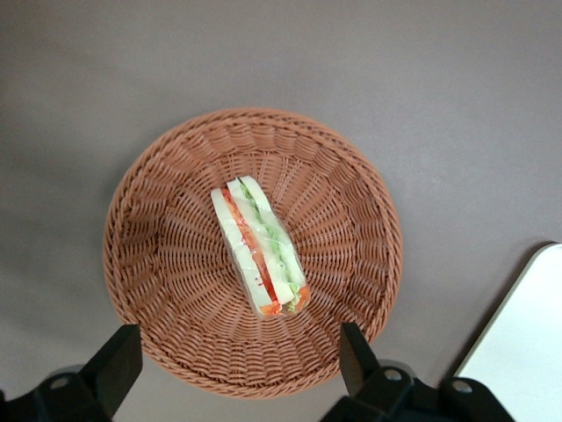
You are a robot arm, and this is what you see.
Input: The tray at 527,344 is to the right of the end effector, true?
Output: Yep
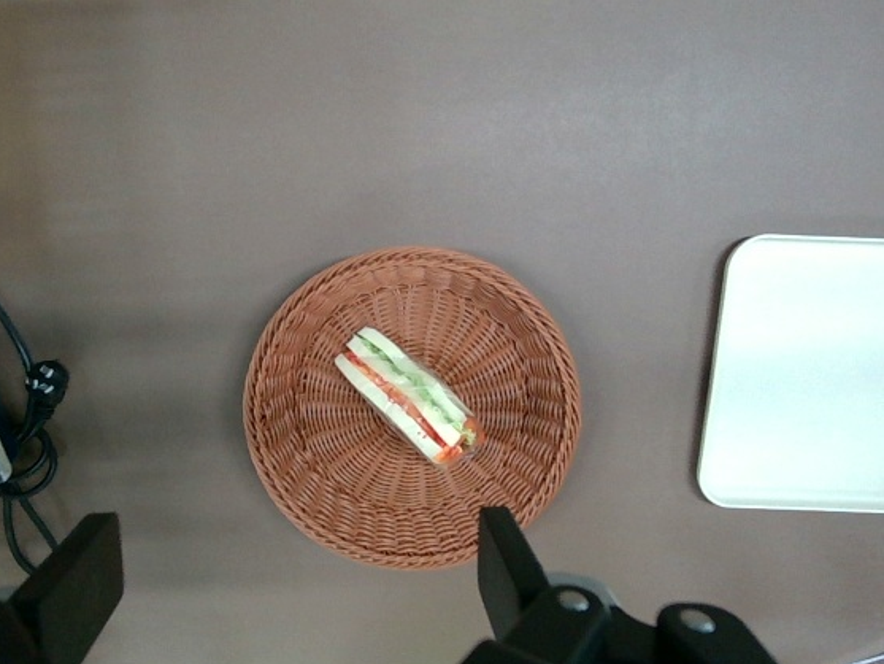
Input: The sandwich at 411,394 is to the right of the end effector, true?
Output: Yep
